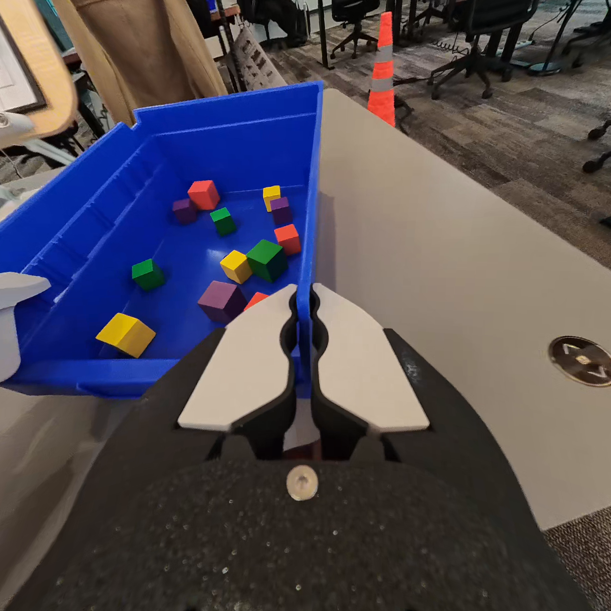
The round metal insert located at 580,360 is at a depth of 16.5 centimetres.
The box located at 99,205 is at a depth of 23.2 centimetres.
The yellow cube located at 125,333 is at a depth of 20.0 centimetres.
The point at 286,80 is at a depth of 339.5 centimetres.
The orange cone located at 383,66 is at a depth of 131.7 centimetres.
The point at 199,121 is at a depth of 28.9 centimetres.
